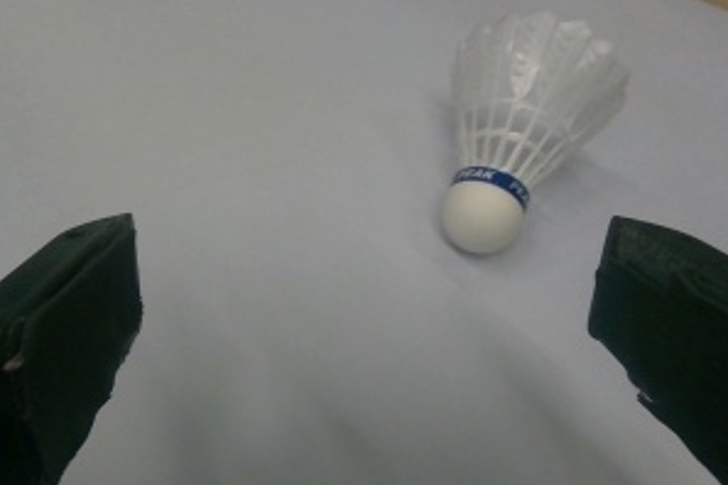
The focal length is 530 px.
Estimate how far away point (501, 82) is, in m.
0.181
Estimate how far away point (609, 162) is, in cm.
22.1
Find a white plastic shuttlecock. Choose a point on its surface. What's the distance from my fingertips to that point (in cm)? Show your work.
Where the fingertips would meet: at (352, 243), depth ≈ 11.2 cm
White plastic shuttlecock: at (540, 79), depth ≈ 17.6 cm
Ahead = object depth − fingertip depth = 17.6 − 11.2 = 6.4 cm
Right of the fingertips ≈ 6.8 cm
Down from the fingertips ≈ -5.1 cm
Distance = √(ahead² + right² + down²) = √(6.4² + 6.8² + (-5.1)²) = 10.6 cm
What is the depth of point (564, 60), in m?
0.176
